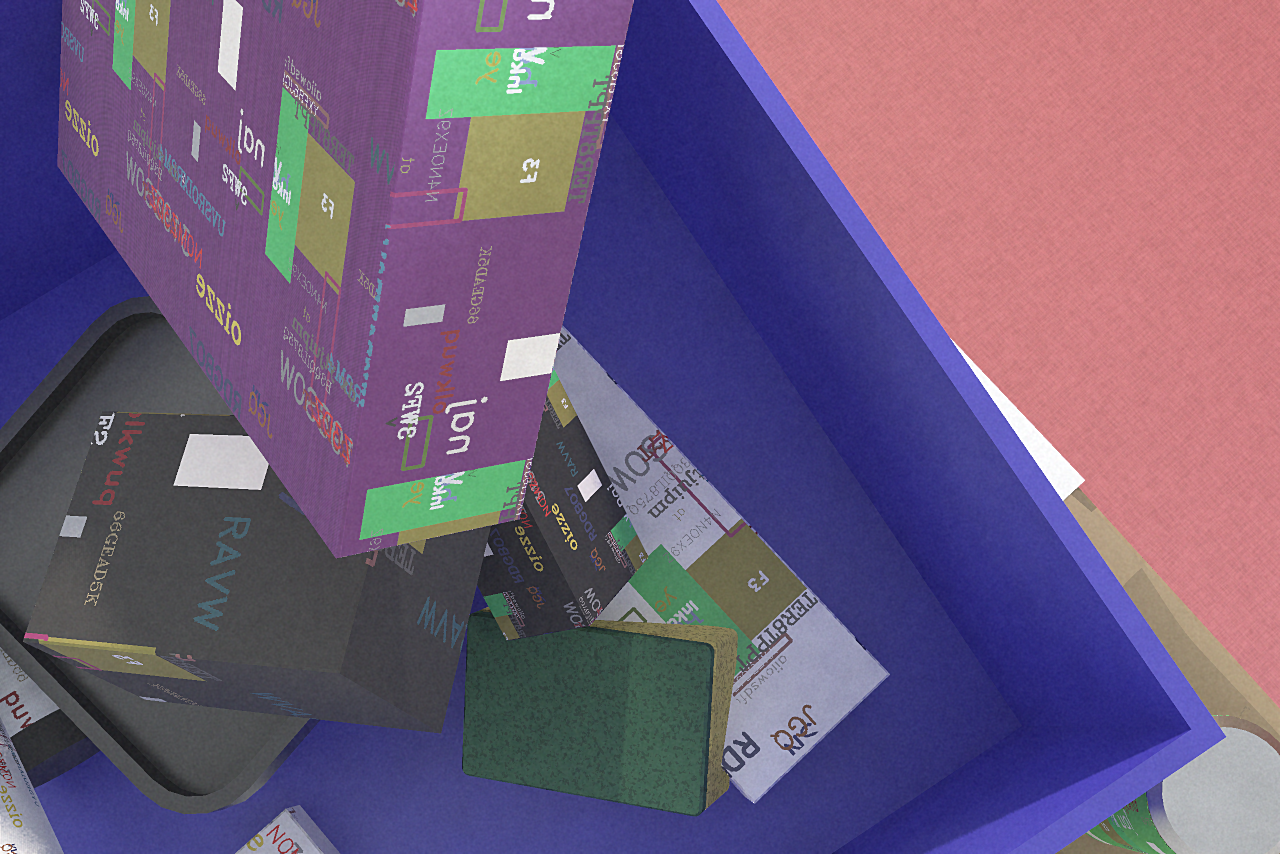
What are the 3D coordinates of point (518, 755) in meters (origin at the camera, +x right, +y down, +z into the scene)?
(-0.047, 0.126, 0.635)

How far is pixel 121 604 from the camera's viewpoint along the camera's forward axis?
52.6cm

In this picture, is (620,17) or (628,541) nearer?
(620,17)

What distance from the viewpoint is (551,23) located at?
363 mm

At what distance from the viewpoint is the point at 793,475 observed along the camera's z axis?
71.3 centimetres

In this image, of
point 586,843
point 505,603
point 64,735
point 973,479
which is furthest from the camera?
point 586,843

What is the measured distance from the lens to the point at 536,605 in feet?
1.930

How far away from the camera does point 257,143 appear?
1.382ft

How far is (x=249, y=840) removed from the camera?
68.7 centimetres

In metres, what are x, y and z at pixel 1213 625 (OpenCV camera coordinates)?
(0.519, 0.180, 1.496)

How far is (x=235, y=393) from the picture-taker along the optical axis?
1.509 ft

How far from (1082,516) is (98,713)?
41.2 centimetres

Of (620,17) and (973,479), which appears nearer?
(620,17)

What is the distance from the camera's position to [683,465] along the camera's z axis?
647 millimetres

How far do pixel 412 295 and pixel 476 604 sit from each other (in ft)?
1.103

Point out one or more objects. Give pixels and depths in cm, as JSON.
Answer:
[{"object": "box", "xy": [244, 587], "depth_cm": 51.2}]

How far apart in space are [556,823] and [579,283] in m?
0.232

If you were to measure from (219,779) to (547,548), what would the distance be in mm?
162
